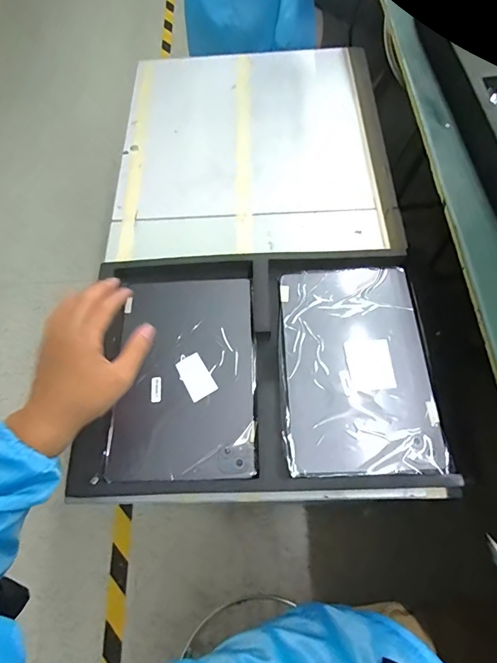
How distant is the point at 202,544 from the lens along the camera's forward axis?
0.947 meters

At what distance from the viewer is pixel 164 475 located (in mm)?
436

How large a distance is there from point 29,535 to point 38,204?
0.941m

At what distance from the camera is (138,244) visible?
23.36 inches

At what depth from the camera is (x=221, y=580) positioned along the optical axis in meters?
0.912

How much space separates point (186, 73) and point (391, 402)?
2.237 feet

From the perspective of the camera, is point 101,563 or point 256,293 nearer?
point 256,293

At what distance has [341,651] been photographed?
1.423 feet

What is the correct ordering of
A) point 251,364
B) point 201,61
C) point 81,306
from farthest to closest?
point 201,61
point 251,364
point 81,306

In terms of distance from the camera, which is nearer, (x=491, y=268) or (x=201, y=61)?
(x=491, y=268)

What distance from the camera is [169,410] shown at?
0.470 meters

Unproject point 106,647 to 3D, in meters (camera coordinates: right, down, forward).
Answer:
(-0.303, 0.673, 0.850)

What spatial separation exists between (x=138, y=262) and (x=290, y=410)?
0.934 ft

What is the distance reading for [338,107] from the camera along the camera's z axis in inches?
27.24

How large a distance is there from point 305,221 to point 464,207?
21.6 cm

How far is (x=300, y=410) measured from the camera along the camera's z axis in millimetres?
462

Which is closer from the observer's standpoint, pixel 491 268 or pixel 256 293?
pixel 491 268

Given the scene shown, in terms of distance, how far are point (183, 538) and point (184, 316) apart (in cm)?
67.5

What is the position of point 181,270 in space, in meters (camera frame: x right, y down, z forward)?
(-0.093, -0.084, 0.549)

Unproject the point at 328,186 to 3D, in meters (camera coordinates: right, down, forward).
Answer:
(0.130, -0.235, 0.647)

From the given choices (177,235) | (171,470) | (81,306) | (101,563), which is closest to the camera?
(81,306)

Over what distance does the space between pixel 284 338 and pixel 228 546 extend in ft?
2.221

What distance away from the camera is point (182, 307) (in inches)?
20.75
